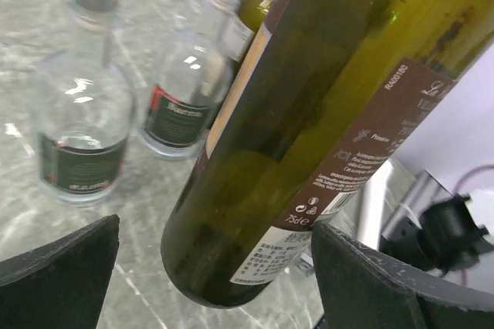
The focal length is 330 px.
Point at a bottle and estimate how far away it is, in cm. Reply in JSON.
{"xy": [356, 63], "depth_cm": 10.0}
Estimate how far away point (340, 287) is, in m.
0.112
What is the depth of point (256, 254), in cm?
15.7
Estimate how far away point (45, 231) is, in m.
0.350
